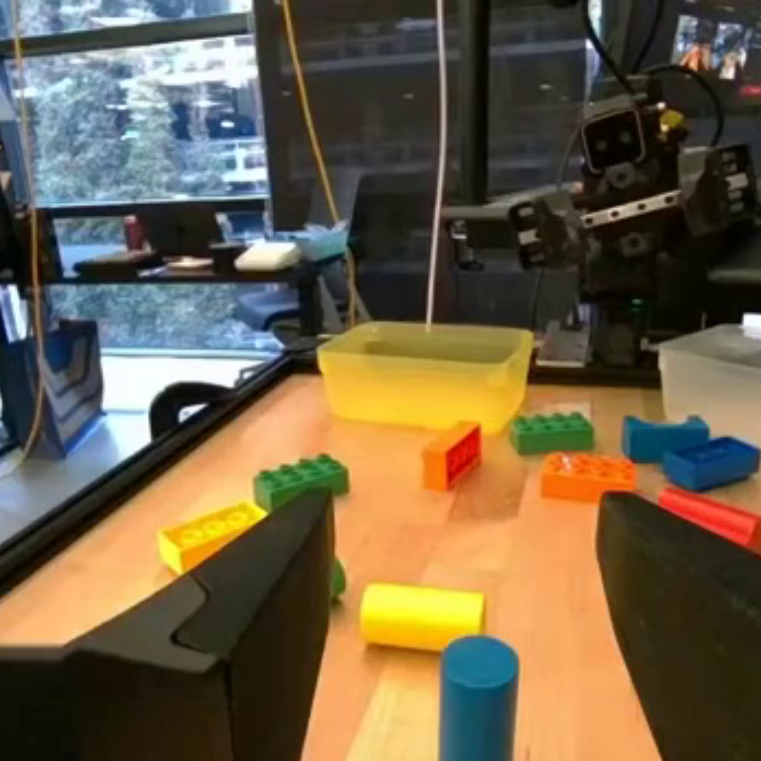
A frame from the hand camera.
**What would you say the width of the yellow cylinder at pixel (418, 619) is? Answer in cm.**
about 2.8 centimeters

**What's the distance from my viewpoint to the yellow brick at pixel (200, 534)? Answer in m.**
about 0.439 meters

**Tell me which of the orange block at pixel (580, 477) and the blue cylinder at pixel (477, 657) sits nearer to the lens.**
the blue cylinder

